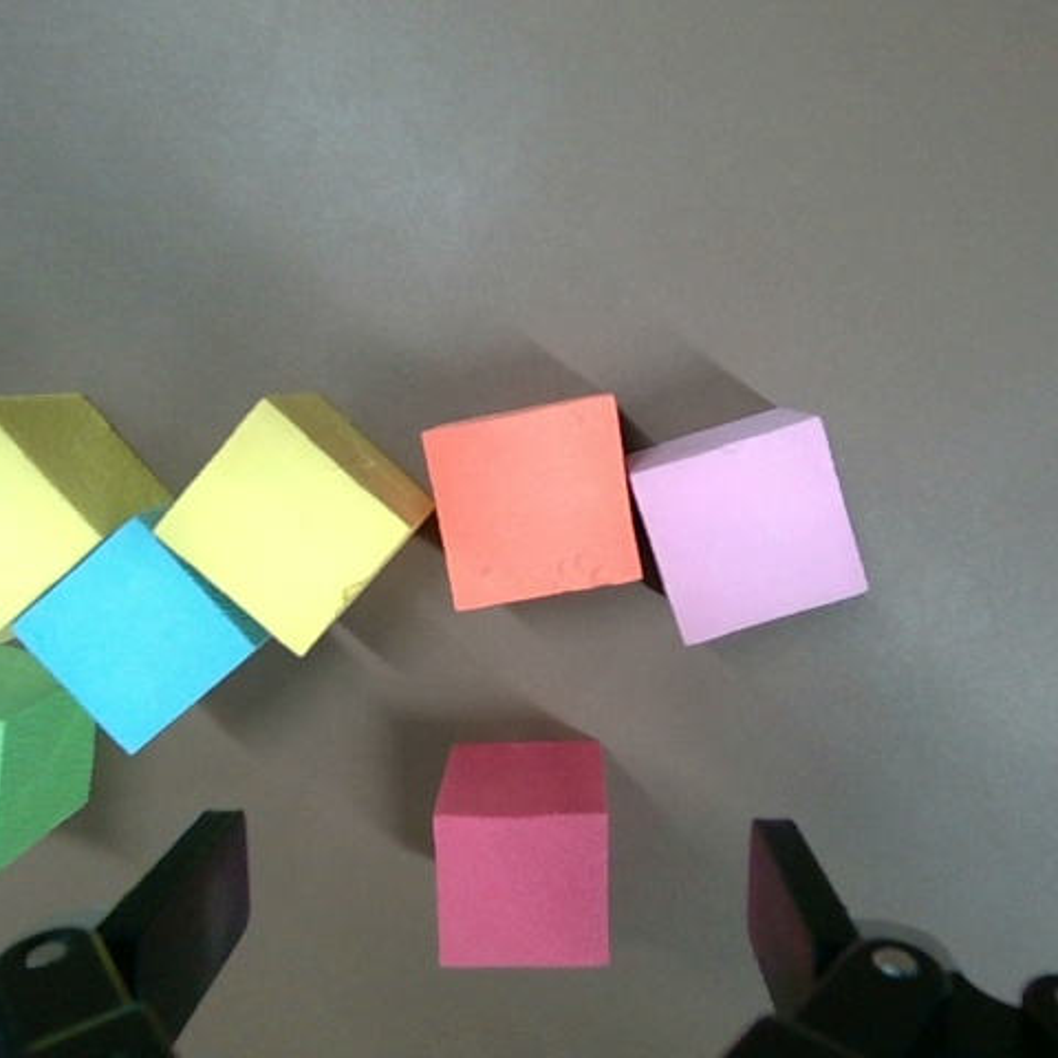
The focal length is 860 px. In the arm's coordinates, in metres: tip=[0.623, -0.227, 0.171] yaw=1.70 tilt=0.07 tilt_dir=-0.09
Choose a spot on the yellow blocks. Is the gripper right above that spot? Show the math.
Yellow blocks: pixel (294, 519)
Spot straight below the gripper: (534, 623)
Gap right in the image ≈ -0.074 m
Gap up in the image ≈ 0.052 m
Image right, in the arm's axes = (cos(yaw), sin(yaw)) = (cos(1.70), sin(1.70)) = (-0.129, 0.992)
Image up, in the arm's axes = (-sin(yaw), cos(yaw)) = (-0.992, -0.129)
Move = gap right × image right + gap up × image up = -0.074 × (-0.129, 0.992) + 0.052 × (-0.992, -0.129) = (-0.042, -0.080) m
Goal = tip + move = (0.623, -0.227) + (-0.042, -0.080) = (0.581, -0.307) m
Distance to move = √((-0.042)² + (-0.080)²) = 0.090 m
Lined up (within 0.02 m)? 0.090 ≥ 0.02, so no
